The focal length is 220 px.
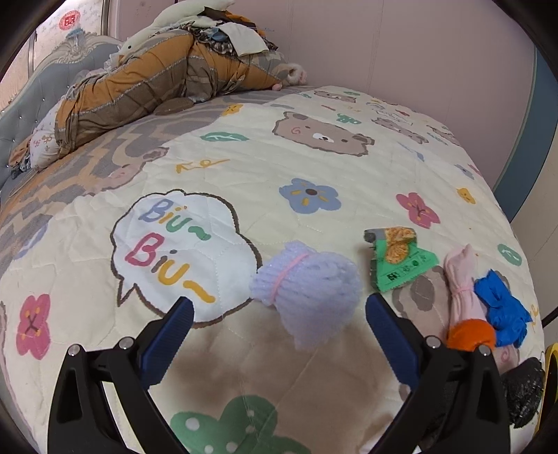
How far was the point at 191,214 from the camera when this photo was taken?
22.3 cm

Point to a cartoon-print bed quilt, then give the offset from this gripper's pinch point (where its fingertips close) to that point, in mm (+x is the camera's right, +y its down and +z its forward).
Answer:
[244,168], offset (-51, -137, 172)

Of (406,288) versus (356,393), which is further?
(406,288)

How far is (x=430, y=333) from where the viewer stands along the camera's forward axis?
0.487 ft

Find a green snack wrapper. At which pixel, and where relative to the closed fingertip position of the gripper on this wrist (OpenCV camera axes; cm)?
(401, 258), offset (11.1, -1.6, 4.1)

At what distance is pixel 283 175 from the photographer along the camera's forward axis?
11.70 inches

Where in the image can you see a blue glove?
(502, 307)

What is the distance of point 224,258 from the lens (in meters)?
0.189

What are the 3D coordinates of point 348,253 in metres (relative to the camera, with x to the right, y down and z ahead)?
(0.070, 0.016, 0.209)

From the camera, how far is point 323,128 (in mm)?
458

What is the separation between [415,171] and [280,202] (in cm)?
31.6

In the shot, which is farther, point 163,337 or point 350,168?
point 350,168

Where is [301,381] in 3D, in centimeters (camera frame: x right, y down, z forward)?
(1.5, 10.1, 12.6)

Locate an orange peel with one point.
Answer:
(471, 334)

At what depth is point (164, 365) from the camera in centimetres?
6.9

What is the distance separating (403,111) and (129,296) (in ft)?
4.457

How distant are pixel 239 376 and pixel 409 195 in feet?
1.114

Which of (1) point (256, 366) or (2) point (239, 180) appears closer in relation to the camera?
(1) point (256, 366)

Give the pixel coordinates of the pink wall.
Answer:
(419, 52)

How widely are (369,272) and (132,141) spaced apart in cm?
63.8

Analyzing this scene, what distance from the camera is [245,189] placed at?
0.861 feet

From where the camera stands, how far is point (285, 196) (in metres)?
0.258
